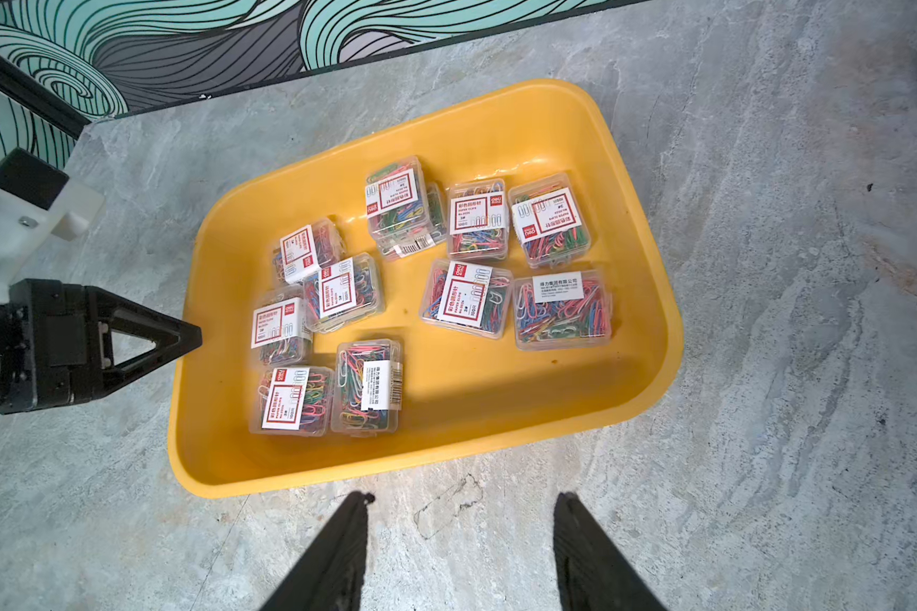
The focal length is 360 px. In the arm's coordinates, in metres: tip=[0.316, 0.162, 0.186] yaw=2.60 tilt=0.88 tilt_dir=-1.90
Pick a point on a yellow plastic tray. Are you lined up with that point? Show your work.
Yellow plastic tray: at (490, 397)
Spot straight below the gripper: (518, 486)
Error right in the picture ≈ -0.019 m
Error up in the picture ≈ 0.060 m
Picture right, in the arm's axes = (cos(yaw), sin(yaw)) = (cos(2.60), sin(2.60)) = (-0.857, 0.516)
Picture up, in the arm's axes = (-sin(yaw), cos(yaw)) = (-0.516, -0.857)
Move = error right × picture right + error up × picture up = -0.019 × (-0.857, 0.516) + 0.060 × (-0.516, -0.857) = (-0.015, -0.061) m
New position = tip + move = (0.316, 0.162) + (-0.015, -0.061) = (0.301, 0.101) m
Length of the move = √((-0.015)² + (-0.061)²) = 0.063 m
Lined up (within 0.02 m)? 0.063 ≥ 0.02, so no
